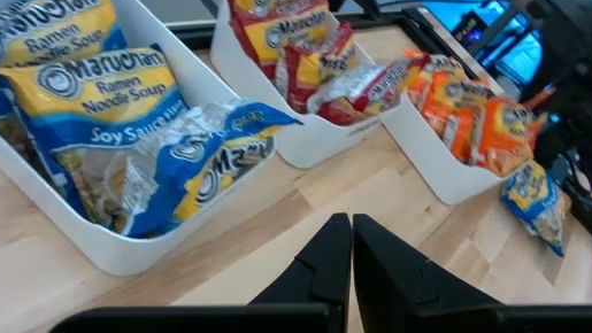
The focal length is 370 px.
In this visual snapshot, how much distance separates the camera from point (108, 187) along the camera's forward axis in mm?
241

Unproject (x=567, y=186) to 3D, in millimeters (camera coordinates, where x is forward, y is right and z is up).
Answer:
(627, 480, -36)

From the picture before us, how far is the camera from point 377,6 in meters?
0.639

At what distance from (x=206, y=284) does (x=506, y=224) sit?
438 mm

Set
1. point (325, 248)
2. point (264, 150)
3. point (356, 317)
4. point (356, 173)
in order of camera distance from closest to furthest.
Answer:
point (325, 248) < point (264, 150) < point (356, 317) < point (356, 173)

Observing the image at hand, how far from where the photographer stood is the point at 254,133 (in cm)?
24.0

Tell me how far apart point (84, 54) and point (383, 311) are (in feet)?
0.869

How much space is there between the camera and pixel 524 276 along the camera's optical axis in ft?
1.533

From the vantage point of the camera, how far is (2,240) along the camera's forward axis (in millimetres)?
236

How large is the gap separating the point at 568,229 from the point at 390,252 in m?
0.685

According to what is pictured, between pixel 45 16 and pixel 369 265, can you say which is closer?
pixel 369 265

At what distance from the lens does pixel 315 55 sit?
342 millimetres

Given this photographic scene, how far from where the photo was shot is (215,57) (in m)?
0.406

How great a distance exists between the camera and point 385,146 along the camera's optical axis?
0.489 meters

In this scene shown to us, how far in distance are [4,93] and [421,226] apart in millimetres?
392

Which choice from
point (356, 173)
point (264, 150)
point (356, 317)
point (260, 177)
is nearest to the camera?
point (264, 150)

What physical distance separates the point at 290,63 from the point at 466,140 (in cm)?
25.5

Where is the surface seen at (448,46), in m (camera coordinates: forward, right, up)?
(0.739, 0.312, 0.245)

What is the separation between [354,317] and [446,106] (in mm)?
293

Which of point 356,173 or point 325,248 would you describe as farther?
point 356,173

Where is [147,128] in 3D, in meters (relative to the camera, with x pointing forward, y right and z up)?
(0.267, -0.104, 0.027)

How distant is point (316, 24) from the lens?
1.303 ft

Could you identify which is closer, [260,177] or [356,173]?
[260,177]
